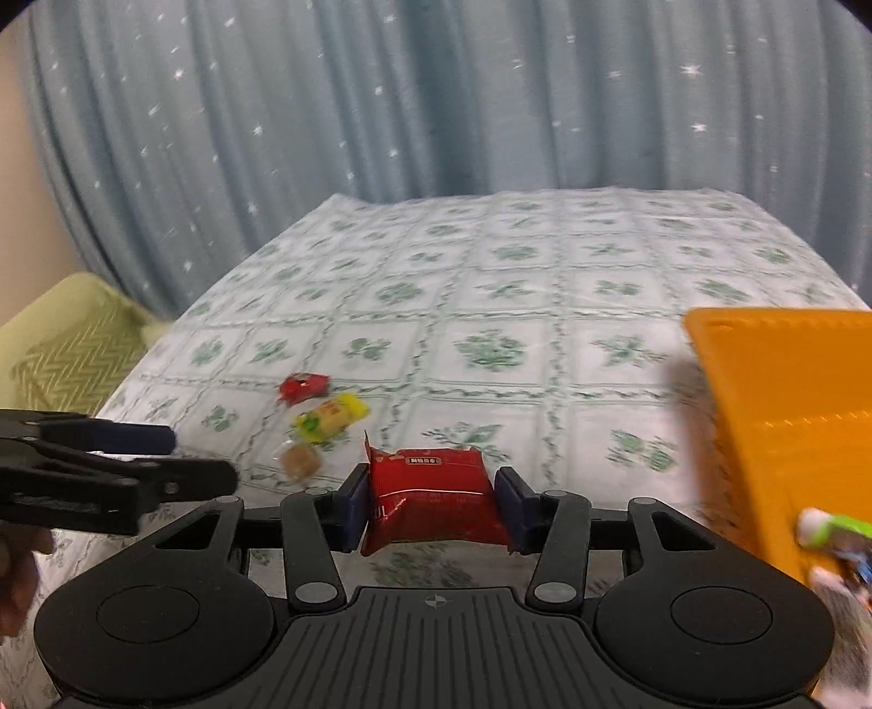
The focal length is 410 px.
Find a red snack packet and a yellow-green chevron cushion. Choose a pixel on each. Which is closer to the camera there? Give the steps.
Red snack packet: pixel (428, 493), depth ≈ 12.4 cm
Yellow-green chevron cushion: pixel (104, 343), depth ≈ 82.7 cm
Compare the depths: 12.4 < 82.7
Closer: red snack packet
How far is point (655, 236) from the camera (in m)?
0.387
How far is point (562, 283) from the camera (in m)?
0.340
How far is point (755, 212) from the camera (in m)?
0.415
